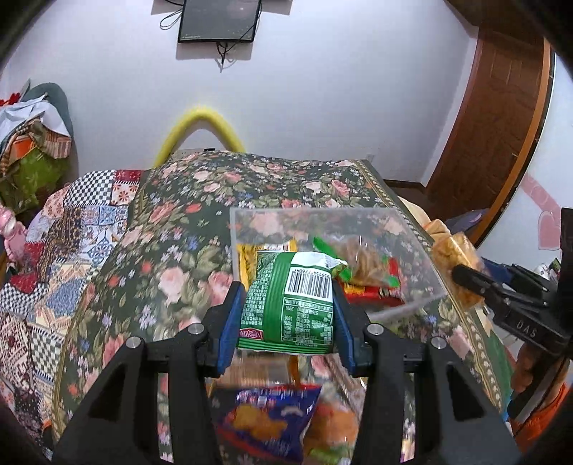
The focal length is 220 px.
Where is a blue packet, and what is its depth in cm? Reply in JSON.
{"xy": [269, 419], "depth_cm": 12.2}
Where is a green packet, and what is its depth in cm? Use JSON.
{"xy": [294, 304], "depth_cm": 9.8}
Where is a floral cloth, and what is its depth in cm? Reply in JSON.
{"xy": [172, 229], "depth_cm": 30.3}
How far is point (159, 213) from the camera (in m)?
0.361
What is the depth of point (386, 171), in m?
1.777
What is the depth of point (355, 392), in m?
0.163
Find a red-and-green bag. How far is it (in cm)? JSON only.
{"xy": [372, 282], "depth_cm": 23.7}
